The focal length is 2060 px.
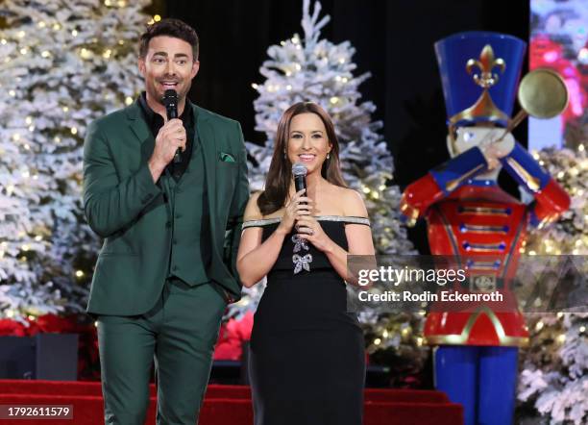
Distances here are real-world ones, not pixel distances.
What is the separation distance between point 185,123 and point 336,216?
573 mm

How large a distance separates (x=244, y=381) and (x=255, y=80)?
4.92 meters

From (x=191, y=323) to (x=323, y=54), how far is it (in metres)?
8.70

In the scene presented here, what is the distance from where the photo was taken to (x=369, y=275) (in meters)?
6.30

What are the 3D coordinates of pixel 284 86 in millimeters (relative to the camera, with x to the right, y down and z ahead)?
(-64, -883, 14383)

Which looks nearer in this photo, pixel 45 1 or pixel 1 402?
pixel 1 402

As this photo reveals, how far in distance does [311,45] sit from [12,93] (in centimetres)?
215

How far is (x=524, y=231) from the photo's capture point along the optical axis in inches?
497

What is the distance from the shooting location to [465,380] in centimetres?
1238

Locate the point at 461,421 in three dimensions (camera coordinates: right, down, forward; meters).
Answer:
(0.93, 1.15, 11.37)

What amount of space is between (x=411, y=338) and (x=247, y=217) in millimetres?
7926

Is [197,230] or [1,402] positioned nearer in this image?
[197,230]

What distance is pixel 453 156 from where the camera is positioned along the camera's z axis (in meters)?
12.9

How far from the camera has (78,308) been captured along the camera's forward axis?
14836 mm

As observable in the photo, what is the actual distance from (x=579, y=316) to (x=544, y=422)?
133cm

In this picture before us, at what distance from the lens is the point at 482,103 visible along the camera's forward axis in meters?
12.6

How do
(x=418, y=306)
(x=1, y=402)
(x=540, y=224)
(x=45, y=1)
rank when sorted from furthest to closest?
(x=45, y=1) → (x=540, y=224) → (x=1, y=402) → (x=418, y=306)

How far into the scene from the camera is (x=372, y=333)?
14.3m

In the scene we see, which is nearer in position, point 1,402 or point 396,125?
point 1,402

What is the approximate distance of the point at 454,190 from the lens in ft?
40.4

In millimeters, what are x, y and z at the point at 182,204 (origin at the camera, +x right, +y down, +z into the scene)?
(-343, -25, 6312)

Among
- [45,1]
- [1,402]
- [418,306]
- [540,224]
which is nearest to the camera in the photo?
[418,306]

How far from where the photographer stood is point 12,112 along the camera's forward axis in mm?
14578
